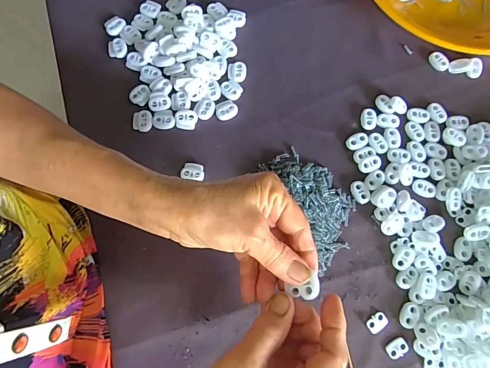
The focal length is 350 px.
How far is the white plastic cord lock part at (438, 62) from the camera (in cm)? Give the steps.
Edge pixels: (430, 53), (446, 69)
True span ≈ 2.4 cm
Span in the image = √((446 - 430)² + (69 - 53)²) = 23 px
Distance = focal length × true span / span in the image = 350 × 2.4 / 23 = 36.5 cm
